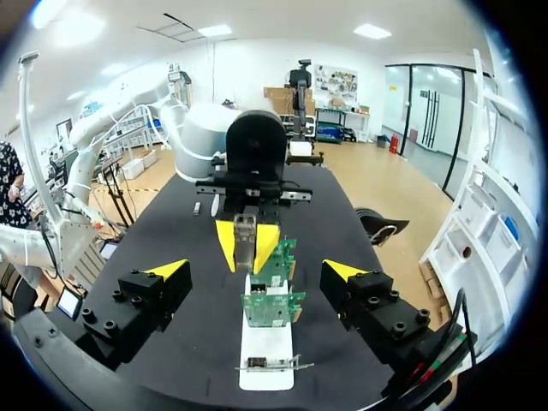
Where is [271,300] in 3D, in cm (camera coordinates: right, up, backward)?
(0.8, -10.4, -16.5)

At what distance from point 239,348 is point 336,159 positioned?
3074 millimetres

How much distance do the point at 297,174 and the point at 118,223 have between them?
1.995m

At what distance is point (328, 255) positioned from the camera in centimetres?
37.0

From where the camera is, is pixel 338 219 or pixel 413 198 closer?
pixel 338 219

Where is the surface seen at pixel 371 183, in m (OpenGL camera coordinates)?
(1.492, 0.228, -2.183)

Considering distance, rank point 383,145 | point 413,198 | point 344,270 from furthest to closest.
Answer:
point 383,145
point 413,198
point 344,270

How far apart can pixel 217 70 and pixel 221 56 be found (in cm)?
35.7

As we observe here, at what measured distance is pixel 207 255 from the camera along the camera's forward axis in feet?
1.256

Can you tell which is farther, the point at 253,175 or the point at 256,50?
the point at 256,50

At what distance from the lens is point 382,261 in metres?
1.166

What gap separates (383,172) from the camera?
8.094ft

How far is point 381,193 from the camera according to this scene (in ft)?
6.493

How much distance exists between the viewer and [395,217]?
157.7 cm

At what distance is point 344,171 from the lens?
2.491 metres

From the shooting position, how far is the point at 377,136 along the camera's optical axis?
3833 millimetres

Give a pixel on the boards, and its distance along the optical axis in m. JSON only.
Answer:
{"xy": [271, 298], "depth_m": 0.162}

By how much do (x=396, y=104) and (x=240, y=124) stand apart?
16.227 feet

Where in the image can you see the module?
(245,236)
